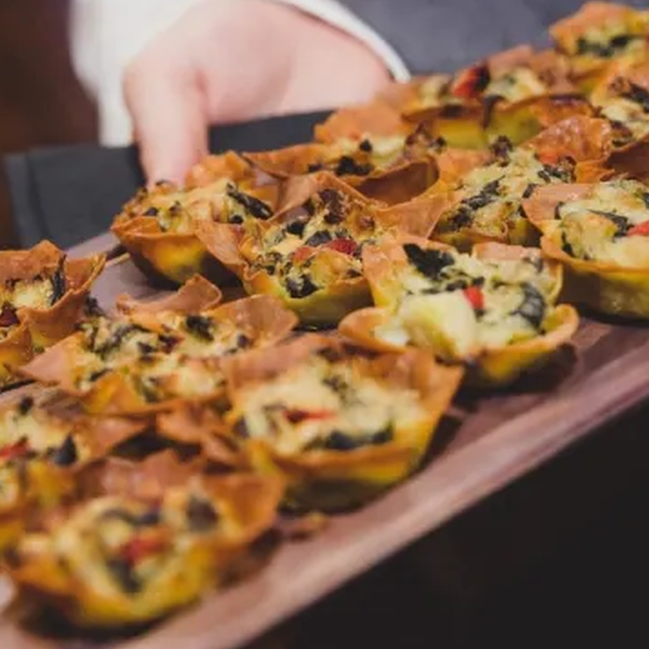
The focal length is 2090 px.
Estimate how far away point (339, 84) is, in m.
0.802
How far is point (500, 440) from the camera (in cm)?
50.6
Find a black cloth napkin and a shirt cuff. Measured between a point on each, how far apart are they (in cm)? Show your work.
Black cloth napkin: pixel (109, 179), depth ≈ 71.9 cm
Shirt cuff: pixel (315, 11), depth ≈ 80.4 cm
Offset across the image ≈ 9.8 cm
Depth offset = 80.4 − 71.9 = 8.5 cm
Straight-line distance = √(offset across the image² + depth offset²) = √(9.8² + 8.5²) = 13.0 cm
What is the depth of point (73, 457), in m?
0.511
